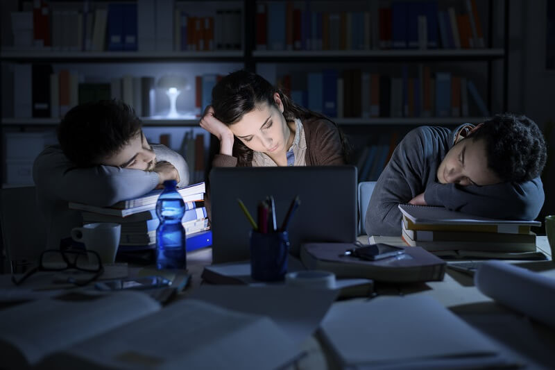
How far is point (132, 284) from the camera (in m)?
0.858
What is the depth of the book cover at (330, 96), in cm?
313.5
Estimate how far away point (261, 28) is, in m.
3.100
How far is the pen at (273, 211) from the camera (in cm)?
88.5
